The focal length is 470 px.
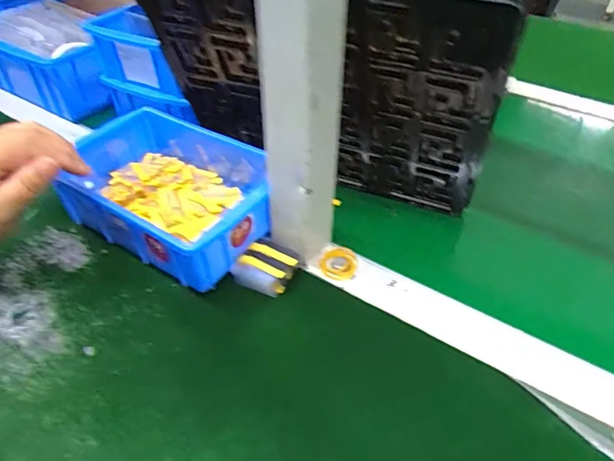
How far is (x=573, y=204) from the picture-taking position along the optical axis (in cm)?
50.6

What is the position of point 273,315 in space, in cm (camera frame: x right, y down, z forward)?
(-2.7, 6.9, 38.6)

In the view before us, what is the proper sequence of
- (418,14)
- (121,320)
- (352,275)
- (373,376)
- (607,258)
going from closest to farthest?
1. (418,14)
2. (373,376)
3. (121,320)
4. (352,275)
5. (607,258)

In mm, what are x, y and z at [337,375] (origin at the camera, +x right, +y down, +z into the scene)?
(22, 105, 344)

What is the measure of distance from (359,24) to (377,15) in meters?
0.019

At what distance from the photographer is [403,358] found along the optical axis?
0.350 metres

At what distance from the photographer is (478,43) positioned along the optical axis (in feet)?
1.000

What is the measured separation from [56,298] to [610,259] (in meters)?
0.522

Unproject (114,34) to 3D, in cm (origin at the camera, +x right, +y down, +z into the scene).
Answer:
(-20.7, -21.1, 51.4)

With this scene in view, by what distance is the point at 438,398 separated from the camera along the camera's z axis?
32.9 centimetres

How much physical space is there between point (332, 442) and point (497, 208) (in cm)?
30.3

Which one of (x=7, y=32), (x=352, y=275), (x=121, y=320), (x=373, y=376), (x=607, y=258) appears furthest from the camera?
(x=7, y=32)

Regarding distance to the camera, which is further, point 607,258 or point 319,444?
point 607,258

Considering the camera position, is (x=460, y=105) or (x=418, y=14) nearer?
(x=418, y=14)

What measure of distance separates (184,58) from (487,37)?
267 millimetres

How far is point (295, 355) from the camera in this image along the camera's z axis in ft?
1.164

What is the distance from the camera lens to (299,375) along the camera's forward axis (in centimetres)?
34.5

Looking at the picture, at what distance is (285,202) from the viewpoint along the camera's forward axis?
391mm

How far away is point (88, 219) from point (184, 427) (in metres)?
0.230

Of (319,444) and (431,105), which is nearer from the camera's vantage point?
(319,444)

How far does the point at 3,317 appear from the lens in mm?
383

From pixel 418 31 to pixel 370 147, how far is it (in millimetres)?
135

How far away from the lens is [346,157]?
486mm
